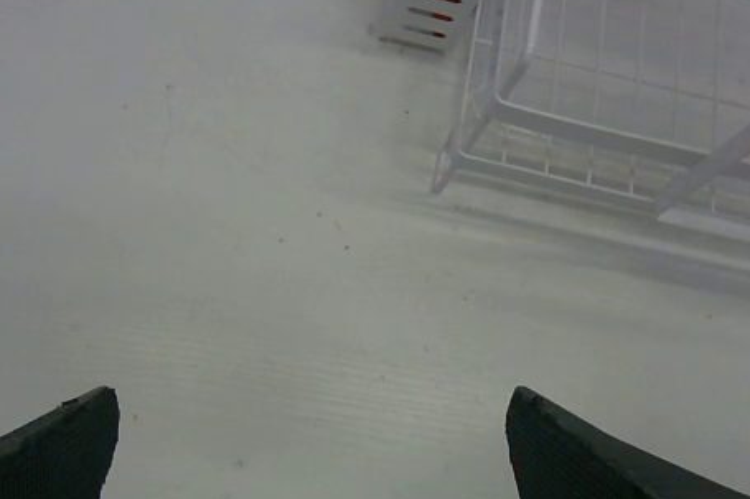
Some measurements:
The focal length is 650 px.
**Which way should I jog the tool to line it up with the dish rack located at (x=661, y=74), left or right?
(1) right
(2) left**
(1)

**What's the along-axis gap between the gripper tips and the dish rack located at (x=661, y=74)?
(1) 343 mm
(2) 81 mm
(3) 707 mm
(4) 166 mm**
(1)

